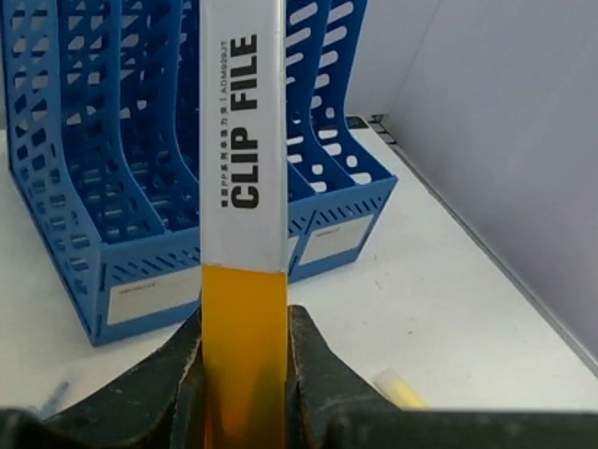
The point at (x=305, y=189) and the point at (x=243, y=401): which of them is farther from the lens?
The point at (x=305, y=189).
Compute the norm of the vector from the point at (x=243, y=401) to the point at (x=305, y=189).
Approx. 0.451 meters.
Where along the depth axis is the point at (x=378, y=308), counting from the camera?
Approx. 0.627 meters.
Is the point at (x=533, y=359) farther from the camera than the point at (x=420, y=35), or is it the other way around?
The point at (x=420, y=35).
